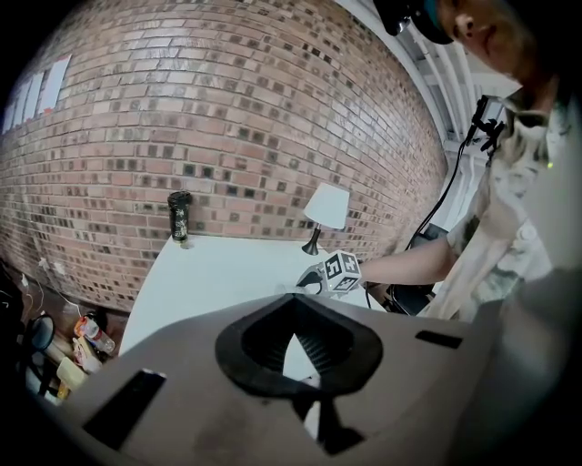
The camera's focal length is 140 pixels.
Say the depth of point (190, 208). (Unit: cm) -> About 52.3 cm from the camera.
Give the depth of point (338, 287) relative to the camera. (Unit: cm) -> That's 30.5 cm.
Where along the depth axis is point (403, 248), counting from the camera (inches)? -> The depth is 71.4 in.
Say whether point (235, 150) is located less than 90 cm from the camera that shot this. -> yes
